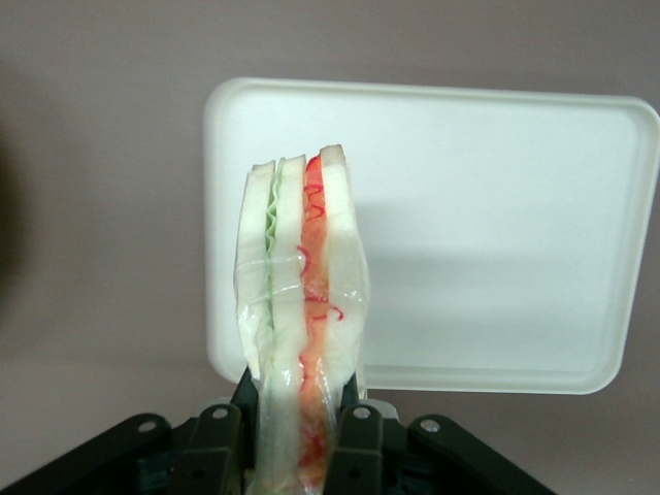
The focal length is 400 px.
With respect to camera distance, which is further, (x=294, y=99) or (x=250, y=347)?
(x=294, y=99)

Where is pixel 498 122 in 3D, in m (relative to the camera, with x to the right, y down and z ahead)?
(0.140, -0.110, 0.335)

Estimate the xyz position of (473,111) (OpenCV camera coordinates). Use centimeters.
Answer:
(11.8, -11.8, 33.4)

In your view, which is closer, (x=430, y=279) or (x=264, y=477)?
(x=264, y=477)

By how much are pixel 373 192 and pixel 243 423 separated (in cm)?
25.4

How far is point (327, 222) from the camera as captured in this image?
16.7 centimetres

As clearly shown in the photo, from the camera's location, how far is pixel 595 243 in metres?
0.356

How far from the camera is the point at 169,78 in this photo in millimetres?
328

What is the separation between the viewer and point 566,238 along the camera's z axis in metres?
0.354

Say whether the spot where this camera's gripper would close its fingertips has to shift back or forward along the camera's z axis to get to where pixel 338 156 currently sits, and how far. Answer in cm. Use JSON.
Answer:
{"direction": "forward", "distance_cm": 2.9}

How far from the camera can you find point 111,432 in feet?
0.355

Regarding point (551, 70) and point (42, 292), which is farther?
point (42, 292)

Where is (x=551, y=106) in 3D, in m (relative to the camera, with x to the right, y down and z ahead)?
(0.183, -0.123, 0.334)

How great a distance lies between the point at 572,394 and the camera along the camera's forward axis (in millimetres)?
384

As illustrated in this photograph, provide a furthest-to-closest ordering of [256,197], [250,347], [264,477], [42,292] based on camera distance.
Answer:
[42,292] > [256,197] > [250,347] > [264,477]

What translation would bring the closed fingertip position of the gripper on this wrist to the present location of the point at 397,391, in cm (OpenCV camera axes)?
(7.4, 8.0, 21.7)

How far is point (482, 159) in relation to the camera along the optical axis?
34.1 centimetres

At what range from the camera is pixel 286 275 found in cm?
15.4

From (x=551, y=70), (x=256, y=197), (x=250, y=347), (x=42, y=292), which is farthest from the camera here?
(x=42, y=292)

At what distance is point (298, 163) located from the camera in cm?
19.2

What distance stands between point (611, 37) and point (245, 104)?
0.304 metres

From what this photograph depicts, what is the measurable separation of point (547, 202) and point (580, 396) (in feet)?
0.635

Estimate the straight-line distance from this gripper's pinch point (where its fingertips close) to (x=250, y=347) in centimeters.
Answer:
3.2

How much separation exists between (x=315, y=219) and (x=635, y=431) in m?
0.423

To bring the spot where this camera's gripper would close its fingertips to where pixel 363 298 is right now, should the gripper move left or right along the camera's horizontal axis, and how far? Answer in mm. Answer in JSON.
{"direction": "right", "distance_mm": 24}

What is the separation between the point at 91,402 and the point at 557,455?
1.506 feet

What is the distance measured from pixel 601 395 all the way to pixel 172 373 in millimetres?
412
